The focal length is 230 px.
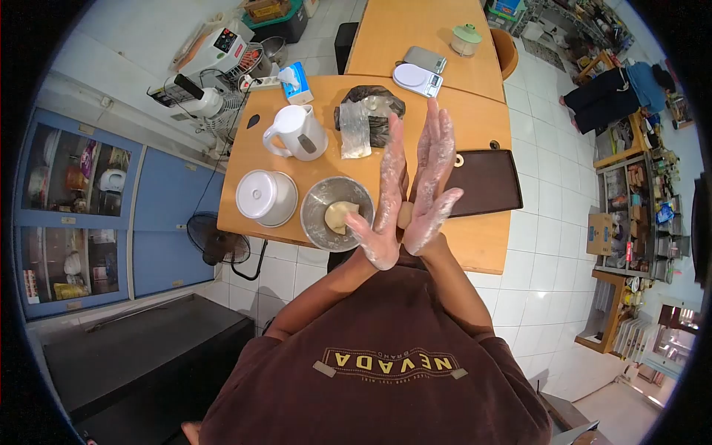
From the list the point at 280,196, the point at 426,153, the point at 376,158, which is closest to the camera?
the point at 426,153

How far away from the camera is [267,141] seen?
636mm

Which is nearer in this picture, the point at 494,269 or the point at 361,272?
the point at 361,272

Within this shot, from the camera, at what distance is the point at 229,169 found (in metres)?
0.856

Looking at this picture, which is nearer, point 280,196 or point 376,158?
point 280,196

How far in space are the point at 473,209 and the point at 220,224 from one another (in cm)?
102.2

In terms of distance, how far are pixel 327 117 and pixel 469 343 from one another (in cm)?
85.9

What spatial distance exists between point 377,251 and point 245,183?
649 mm

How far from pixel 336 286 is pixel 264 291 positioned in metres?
1.460

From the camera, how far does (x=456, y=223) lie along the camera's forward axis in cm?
72.1

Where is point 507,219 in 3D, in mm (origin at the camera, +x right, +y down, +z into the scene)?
(542, -43, 716)

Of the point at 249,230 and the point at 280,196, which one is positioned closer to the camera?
the point at 280,196

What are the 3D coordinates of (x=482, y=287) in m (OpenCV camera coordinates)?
(0.835, 0.390, 1.373)

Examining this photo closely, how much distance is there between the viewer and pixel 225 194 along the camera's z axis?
0.854 m

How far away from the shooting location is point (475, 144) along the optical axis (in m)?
0.757

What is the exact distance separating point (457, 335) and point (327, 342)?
0.188m

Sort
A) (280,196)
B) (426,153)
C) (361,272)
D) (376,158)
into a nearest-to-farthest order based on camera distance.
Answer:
(426,153) → (361,272) → (280,196) → (376,158)

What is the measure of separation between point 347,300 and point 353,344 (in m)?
0.108

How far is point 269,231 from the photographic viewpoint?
2.664 feet

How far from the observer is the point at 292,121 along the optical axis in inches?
23.88

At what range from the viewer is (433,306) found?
36.1 centimetres

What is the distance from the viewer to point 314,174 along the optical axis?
81.9cm

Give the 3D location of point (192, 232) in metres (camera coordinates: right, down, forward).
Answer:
(-1.039, 0.008, 1.133)
